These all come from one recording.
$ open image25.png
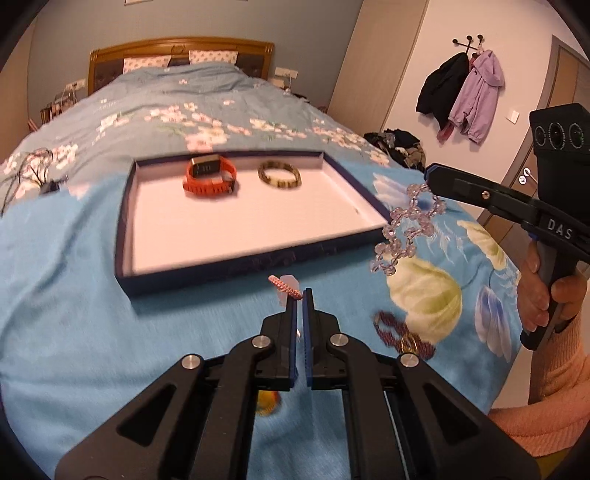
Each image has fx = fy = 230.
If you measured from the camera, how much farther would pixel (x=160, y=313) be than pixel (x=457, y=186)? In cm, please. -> Roughly 3 cm.
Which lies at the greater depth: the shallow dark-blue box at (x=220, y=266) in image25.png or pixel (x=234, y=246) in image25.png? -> Pixel (x=234, y=246) in image25.png.
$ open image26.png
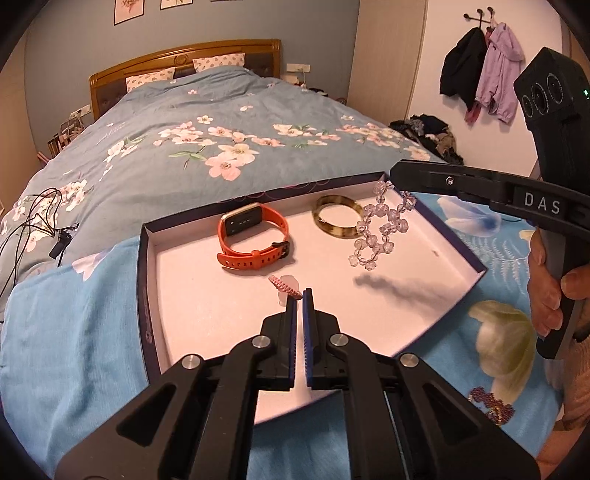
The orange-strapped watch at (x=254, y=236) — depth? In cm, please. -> Roughly 22 cm.
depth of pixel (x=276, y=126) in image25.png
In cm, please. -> Roughly 82 cm.
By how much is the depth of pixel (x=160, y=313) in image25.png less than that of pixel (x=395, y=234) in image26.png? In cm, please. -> 10 cm.
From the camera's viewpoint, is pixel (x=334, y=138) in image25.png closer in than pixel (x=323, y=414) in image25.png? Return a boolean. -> False
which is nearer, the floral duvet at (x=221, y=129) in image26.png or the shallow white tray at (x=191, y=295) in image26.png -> The shallow white tray.
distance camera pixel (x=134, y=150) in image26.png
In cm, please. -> Roughly 45 cm.
